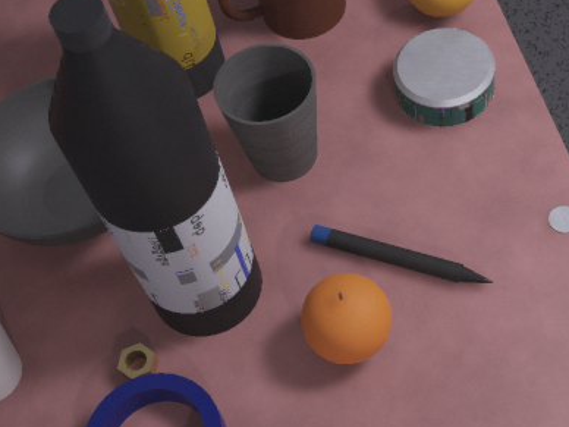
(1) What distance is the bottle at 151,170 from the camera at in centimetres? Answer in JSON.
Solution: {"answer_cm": 62.5}
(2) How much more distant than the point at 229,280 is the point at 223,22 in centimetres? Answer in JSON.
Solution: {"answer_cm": 22.0}
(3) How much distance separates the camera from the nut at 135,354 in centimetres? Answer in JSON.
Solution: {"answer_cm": 79.8}
